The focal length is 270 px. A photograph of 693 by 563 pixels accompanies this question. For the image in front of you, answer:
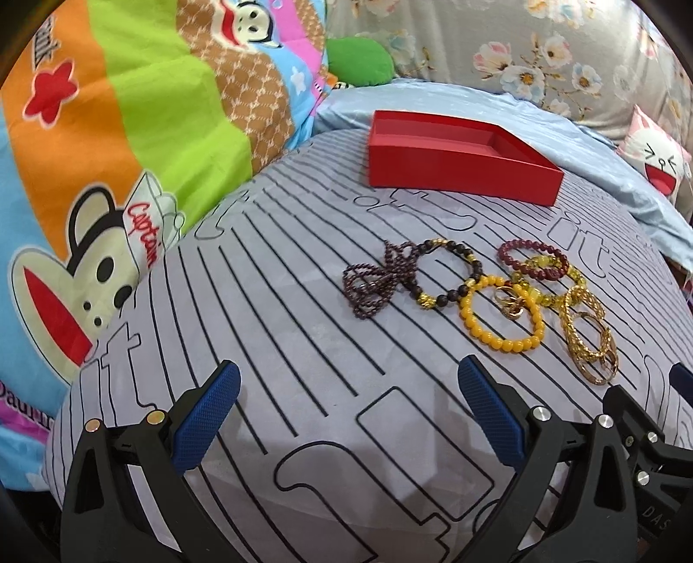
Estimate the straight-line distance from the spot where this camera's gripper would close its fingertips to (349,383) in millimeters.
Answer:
19

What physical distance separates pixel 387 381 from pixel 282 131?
408 mm

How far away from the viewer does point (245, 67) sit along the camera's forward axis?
291mm

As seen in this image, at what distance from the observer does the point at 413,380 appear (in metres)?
0.132

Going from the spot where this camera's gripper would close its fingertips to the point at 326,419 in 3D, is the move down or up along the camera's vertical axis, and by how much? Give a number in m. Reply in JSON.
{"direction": "down", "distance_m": 0.033}

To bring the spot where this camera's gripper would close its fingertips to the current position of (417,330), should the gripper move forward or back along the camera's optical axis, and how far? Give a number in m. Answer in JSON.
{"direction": "forward", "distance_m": 0.024}

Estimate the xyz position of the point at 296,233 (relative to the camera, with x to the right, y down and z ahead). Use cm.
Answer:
(-4.3, -4.2, 22.5)

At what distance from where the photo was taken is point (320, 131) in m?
0.504

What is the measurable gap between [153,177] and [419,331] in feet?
1.010

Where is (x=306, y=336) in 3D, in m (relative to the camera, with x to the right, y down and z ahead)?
(-0.024, 0.033, 0.155)

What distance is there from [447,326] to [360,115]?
0.480 m

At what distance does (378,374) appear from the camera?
0.136m

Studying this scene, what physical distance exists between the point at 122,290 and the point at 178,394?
0.150m

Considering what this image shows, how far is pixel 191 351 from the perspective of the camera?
0.147 m

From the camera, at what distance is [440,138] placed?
1.385ft

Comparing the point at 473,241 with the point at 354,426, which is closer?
the point at 354,426

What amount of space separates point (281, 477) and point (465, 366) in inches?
3.93

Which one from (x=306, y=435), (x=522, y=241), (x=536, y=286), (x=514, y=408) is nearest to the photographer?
(x=514, y=408)

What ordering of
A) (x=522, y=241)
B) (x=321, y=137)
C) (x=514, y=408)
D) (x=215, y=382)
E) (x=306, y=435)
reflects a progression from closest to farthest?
(x=514, y=408)
(x=215, y=382)
(x=306, y=435)
(x=522, y=241)
(x=321, y=137)

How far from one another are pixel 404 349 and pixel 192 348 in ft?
0.437

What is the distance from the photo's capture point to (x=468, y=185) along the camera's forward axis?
26.0 cm

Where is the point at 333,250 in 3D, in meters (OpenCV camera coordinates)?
(-0.010, -0.025, 0.208)

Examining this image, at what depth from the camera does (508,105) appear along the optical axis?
2.482 feet

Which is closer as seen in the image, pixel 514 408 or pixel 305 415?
pixel 514 408

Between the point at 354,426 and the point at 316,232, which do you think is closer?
the point at 354,426

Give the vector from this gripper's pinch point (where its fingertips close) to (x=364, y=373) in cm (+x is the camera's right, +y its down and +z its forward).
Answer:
(1.0, 1.4, 0.7)

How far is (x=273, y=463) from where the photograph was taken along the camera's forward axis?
4.04 inches
